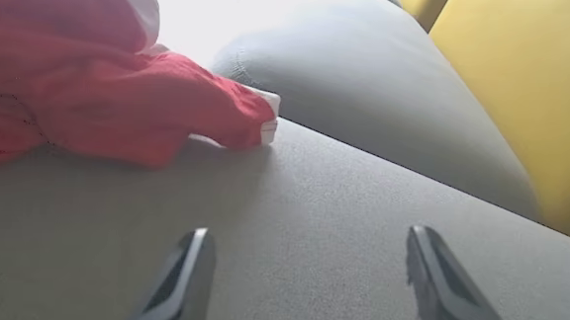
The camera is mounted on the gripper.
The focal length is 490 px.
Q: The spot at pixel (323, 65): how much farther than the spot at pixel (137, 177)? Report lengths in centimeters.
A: 39 centimeters
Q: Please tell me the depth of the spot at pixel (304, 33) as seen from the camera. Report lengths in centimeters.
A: 80 centimeters
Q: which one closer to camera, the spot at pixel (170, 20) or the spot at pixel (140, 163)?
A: the spot at pixel (140, 163)
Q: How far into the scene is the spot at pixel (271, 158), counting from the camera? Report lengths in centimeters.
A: 41 centimeters
